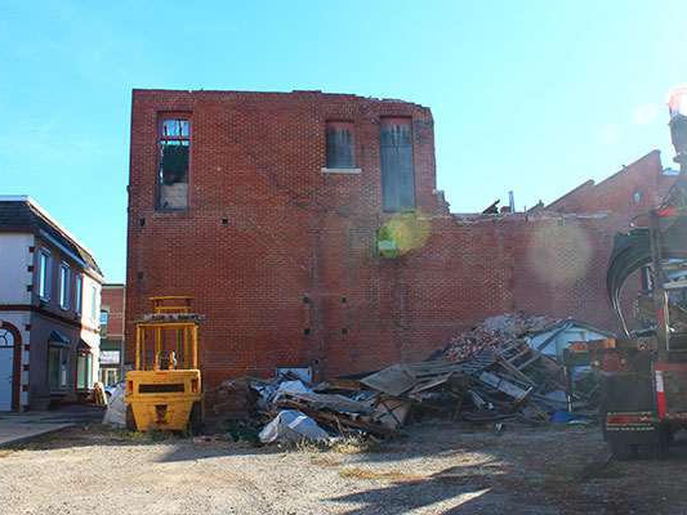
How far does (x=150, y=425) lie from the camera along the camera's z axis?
12.6m

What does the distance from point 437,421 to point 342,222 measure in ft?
23.2

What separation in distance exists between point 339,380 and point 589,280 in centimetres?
876

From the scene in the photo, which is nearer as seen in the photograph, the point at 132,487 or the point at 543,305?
the point at 132,487

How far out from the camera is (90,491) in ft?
22.6

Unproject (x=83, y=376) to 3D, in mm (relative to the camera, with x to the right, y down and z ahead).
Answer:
(-11865, 5431, 29985)

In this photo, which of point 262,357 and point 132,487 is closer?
point 132,487

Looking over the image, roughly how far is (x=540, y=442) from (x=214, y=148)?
1236 cm

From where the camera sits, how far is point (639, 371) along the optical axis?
310 inches

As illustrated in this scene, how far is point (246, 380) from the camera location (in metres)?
17.4

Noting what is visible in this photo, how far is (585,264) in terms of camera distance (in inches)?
778

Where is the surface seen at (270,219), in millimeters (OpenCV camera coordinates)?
(-2093, -1084, 18815)

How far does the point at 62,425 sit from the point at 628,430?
12126 mm

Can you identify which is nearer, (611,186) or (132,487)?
(132,487)

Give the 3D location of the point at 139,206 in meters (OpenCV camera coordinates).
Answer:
(-5.69, -1.42, 18.42)

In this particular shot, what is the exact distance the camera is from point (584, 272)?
776 inches

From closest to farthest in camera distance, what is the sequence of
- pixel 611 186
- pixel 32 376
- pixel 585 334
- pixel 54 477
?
pixel 54 477 < pixel 585 334 < pixel 32 376 < pixel 611 186

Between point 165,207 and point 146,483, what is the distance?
12390 millimetres

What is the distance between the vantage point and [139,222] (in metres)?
18.4

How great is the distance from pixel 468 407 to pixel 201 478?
817 centimetres

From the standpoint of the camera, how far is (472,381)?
15.1 m

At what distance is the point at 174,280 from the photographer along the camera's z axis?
18.2 metres

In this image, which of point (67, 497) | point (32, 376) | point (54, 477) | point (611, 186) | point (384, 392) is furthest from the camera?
point (611, 186)
